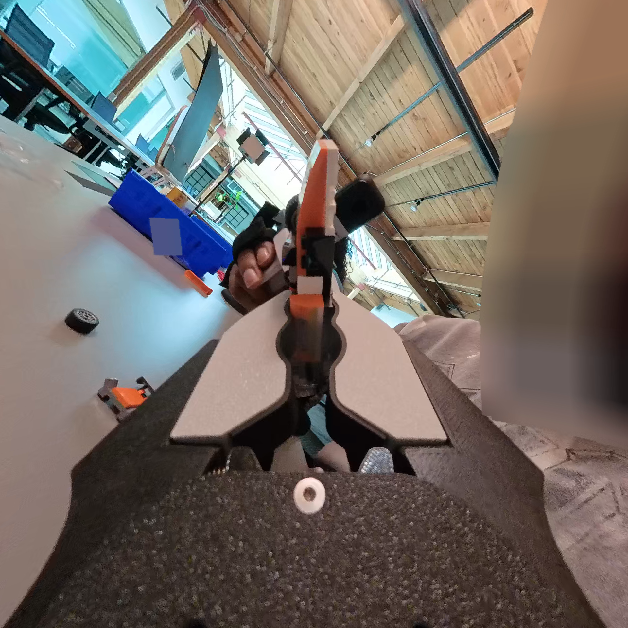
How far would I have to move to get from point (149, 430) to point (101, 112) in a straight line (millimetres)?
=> ~5150 mm.
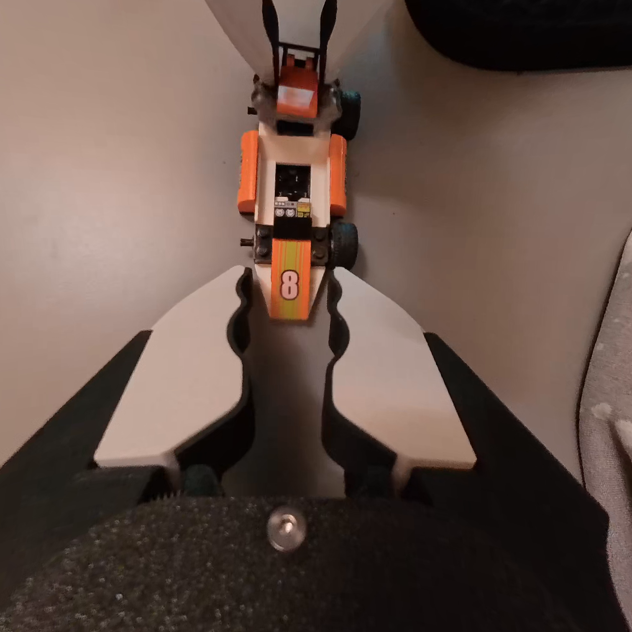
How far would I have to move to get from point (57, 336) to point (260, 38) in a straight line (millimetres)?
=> ~139 mm.
